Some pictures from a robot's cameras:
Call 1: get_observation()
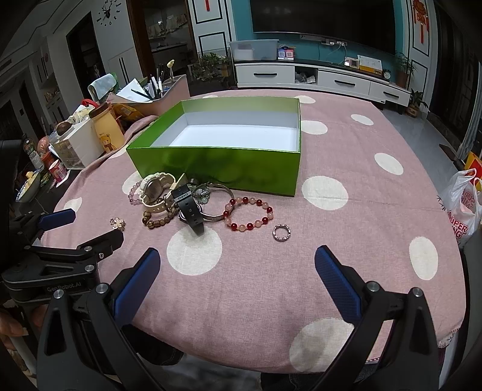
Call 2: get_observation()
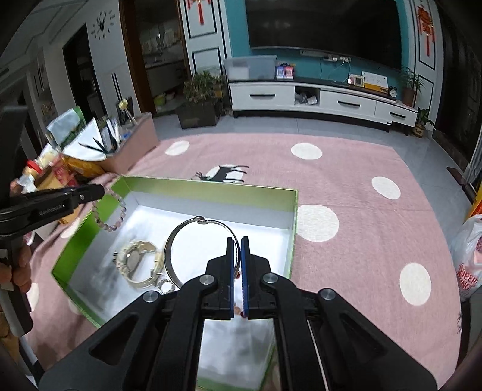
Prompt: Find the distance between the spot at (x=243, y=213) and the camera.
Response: It's about 9.6 inches away.

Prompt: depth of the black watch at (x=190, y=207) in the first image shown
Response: It's roughly 7.6 inches from the lens.

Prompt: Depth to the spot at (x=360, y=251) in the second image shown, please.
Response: I'd estimate 8.0 inches.

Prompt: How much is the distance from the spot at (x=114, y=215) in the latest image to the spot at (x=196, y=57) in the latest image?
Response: They're about 80.7 inches apart.

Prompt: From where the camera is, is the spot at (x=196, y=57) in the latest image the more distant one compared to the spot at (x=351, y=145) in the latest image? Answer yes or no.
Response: yes

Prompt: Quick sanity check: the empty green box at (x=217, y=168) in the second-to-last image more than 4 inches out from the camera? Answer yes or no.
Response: yes

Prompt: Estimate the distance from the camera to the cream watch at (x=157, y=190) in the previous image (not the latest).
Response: Roughly 10.6 inches.

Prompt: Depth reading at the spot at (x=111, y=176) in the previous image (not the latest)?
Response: It's 13.6 inches away.

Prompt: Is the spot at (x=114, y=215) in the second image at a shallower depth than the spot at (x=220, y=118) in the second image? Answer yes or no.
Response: yes

